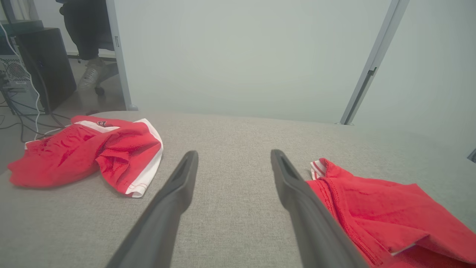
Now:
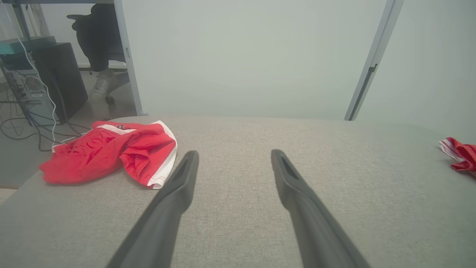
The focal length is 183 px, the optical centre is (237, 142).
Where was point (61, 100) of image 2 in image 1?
[47, 88]
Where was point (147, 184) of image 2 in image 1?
[125, 191]
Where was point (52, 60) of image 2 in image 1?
[39, 46]
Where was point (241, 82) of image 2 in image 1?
[237, 78]
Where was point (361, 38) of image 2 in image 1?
[362, 40]
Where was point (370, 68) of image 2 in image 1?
[369, 71]
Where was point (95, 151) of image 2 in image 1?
[70, 151]
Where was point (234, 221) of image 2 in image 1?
[221, 238]
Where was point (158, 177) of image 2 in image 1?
[139, 184]
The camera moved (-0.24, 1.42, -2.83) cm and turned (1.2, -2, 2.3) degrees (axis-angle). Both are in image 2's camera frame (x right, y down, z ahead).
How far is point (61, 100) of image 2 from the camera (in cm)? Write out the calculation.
In image 1: (47, 88)
Lens distortion: too large to triangulate
Depth ~ 121.1 cm
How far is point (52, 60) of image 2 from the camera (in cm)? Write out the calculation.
In image 1: (39, 46)
Lens distortion: too large to triangulate
Depth ~ 114.5 cm
